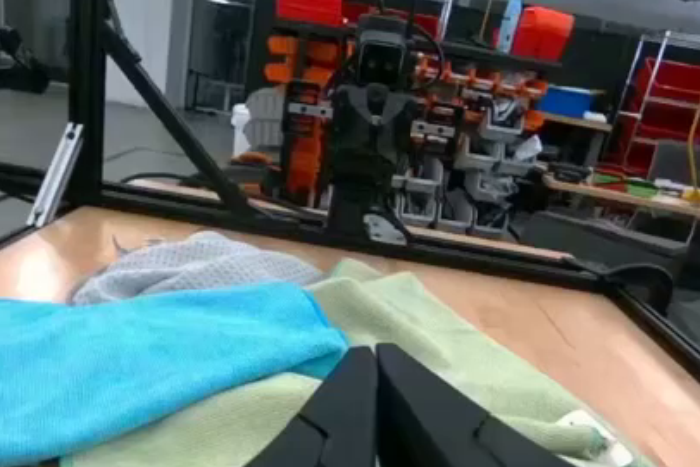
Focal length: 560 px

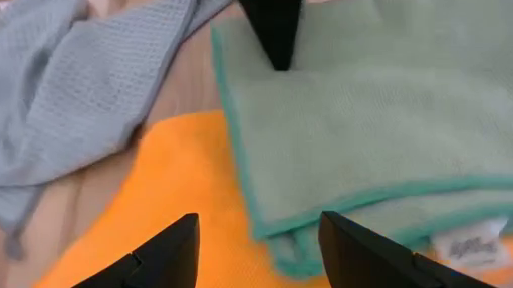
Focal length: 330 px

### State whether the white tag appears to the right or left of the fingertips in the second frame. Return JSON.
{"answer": "right"}

